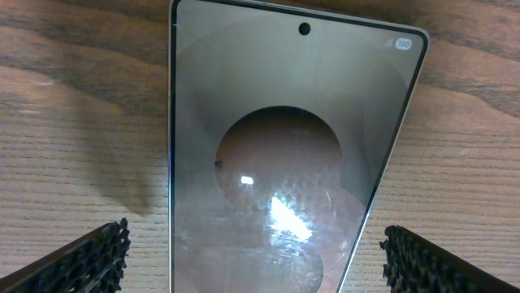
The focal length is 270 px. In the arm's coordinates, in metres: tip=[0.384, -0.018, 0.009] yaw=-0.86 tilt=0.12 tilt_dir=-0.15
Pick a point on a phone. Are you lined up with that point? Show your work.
Phone: pixel (293, 77)
Spot straight below the gripper: (256, 217)
Offset right in the picture ~ 0.011 m
Offset up in the picture ~ 0.056 m
Picture right, in the arm's axes = (cos(yaw), sin(yaw)) = (cos(-0.86), sin(-0.86)) = (0.652, -0.758)
Picture up, in the arm's axes = (-sin(yaw), cos(yaw)) = (0.758, 0.652)
Move = offset right * picture right + offset up * picture up = 0.011 * (0.652, -0.758) + 0.056 * (0.758, 0.652) = (0.050, 0.028) m
Goal = tip + move = (0.384, -0.018) + (0.050, 0.028) = (0.434, 0.010) m
Distance to move = sqrt(0.050**2 + 0.028**2) = 0.057 m
Lined up (within 0.02 m)? 0.057 >= 0.02, so no
